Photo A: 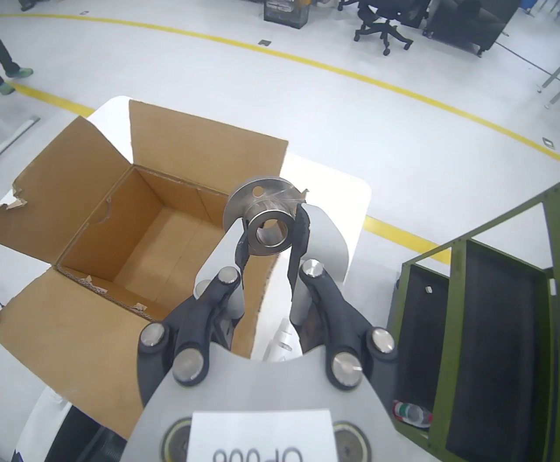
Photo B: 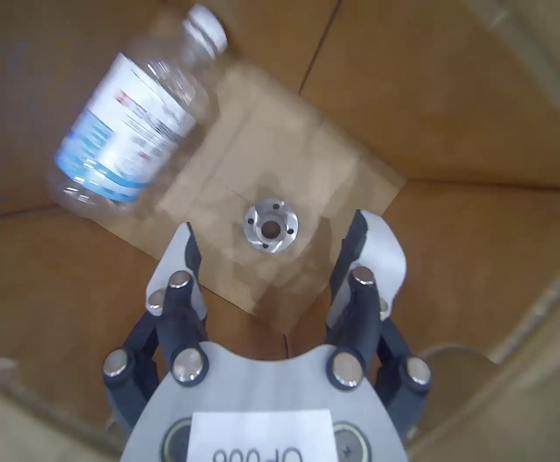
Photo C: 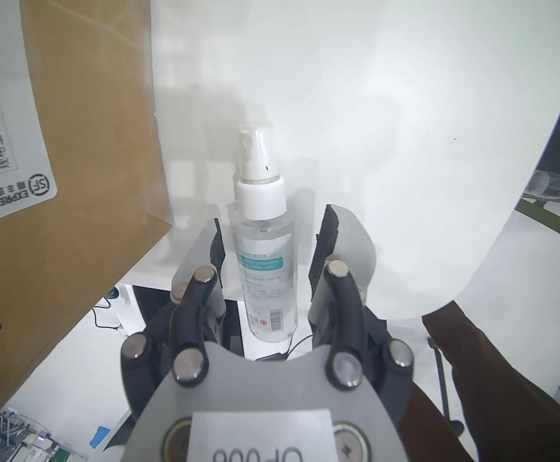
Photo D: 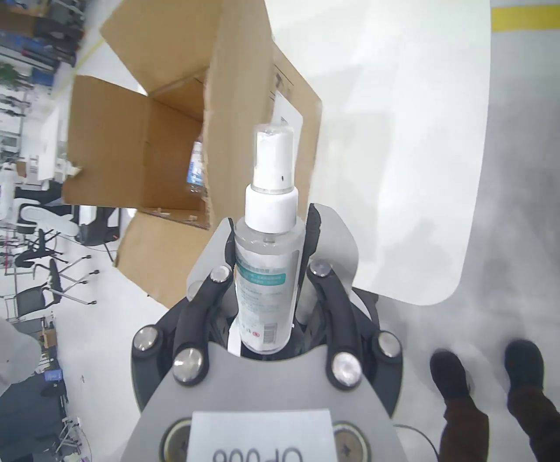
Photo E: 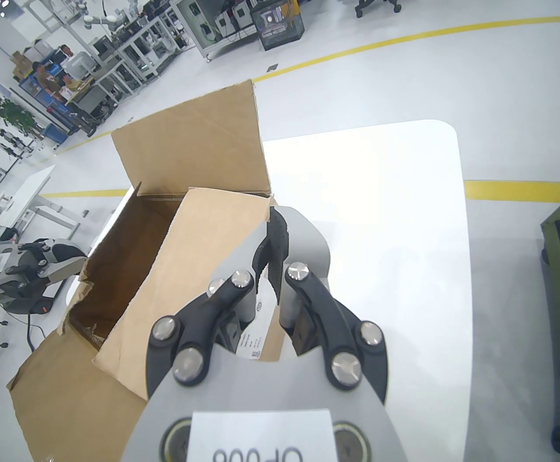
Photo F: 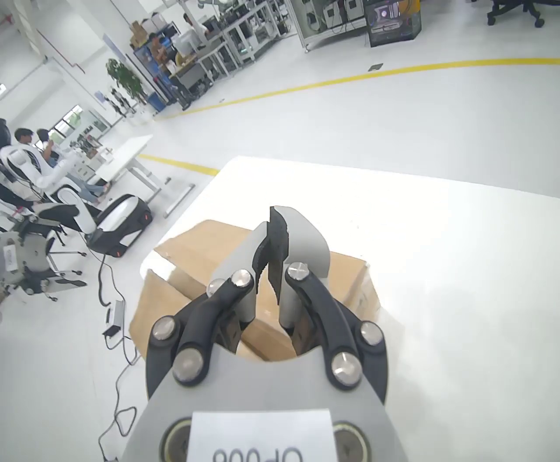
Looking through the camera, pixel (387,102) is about 1.54 m away.
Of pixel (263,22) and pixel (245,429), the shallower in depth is pixel (245,429).
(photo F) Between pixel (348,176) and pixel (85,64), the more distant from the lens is pixel (85,64).
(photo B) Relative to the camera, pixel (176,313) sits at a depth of 0.07 m.
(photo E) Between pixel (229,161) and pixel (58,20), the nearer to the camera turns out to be pixel (229,161).
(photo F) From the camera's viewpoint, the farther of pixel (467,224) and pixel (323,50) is pixel (323,50).
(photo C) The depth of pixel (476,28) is 0.08 m.
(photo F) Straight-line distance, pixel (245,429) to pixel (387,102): 2.00 m.
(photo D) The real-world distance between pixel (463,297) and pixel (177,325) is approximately 0.98 m.
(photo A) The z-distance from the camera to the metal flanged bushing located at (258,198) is 0.13 m.
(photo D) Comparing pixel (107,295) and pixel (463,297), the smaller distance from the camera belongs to pixel (463,297).
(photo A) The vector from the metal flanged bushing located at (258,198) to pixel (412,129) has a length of 1.77 m.
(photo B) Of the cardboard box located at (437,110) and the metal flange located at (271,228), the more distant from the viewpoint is the metal flange.
